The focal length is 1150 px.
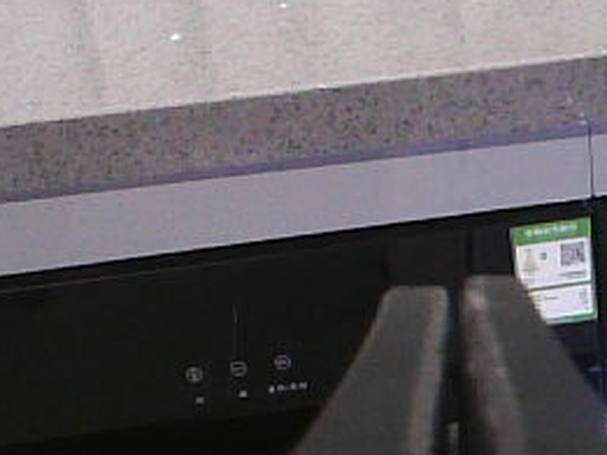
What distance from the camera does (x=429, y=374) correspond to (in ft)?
0.32

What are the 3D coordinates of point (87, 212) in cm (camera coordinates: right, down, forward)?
(-11.2, -0.9, 62.6)

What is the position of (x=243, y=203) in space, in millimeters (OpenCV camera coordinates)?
(-32, -13, 625)

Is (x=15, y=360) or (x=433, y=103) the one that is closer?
(x=433, y=103)

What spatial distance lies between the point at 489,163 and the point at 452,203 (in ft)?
0.10

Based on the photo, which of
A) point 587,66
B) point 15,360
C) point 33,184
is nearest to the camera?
point 587,66

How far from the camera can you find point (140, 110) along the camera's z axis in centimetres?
59.2

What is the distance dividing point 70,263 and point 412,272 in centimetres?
18.3

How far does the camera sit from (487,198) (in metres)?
0.62

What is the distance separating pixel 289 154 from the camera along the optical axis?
603mm

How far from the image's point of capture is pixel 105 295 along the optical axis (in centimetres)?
65.2

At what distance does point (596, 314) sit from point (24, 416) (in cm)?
32.4

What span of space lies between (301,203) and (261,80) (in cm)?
7.0

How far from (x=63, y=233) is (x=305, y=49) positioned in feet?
0.53

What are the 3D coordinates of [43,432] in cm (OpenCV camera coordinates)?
(-14.3, 11.2, 69.1)

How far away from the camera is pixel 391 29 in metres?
0.65

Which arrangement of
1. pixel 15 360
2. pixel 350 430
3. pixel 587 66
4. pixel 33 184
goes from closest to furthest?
pixel 350 430, pixel 587 66, pixel 33 184, pixel 15 360

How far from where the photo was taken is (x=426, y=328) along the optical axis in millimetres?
105

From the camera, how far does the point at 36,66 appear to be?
67.8 centimetres

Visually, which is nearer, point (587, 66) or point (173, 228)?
point (587, 66)

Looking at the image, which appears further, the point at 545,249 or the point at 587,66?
the point at 545,249

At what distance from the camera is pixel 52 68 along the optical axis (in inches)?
26.35

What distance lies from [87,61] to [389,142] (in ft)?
0.62
